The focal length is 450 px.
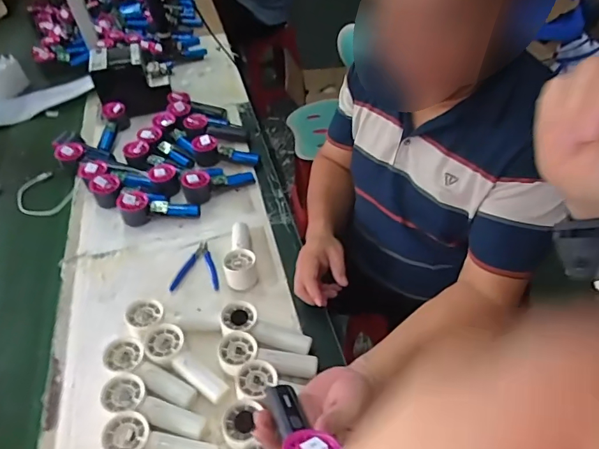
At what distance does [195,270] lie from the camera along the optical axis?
83.8 centimetres

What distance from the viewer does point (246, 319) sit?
71.5 centimetres

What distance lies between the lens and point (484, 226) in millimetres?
632

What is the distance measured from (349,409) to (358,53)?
1.444 ft

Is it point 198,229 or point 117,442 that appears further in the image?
point 198,229

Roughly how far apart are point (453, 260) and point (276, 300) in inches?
12.32

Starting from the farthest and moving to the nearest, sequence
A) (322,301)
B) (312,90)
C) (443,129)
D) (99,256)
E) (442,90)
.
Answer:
(312,90), (99,256), (322,301), (443,129), (442,90)

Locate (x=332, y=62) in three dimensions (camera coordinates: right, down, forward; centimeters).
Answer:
(18.2, -90.1, 246.6)

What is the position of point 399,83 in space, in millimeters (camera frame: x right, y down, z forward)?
(136, -190, 597)

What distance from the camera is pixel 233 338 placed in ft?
2.276

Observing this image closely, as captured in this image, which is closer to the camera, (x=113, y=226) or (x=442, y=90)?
(x=442, y=90)

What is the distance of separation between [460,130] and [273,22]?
169.4cm

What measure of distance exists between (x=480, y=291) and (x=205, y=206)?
56.8cm

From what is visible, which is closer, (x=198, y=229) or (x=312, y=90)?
(x=198, y=229)

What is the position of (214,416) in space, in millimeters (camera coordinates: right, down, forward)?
(-118, 269, 634)

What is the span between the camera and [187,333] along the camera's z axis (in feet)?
2.396

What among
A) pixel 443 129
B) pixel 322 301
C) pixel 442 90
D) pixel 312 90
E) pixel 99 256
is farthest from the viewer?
pixel 312 90

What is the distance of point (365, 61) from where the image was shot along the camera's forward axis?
1.921ft

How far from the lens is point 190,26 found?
5.137 feet

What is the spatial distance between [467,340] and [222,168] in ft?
2.085

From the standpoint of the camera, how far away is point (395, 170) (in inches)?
29.78

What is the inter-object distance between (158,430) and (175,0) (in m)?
1.563

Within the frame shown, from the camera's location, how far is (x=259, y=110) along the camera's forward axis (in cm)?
226.2
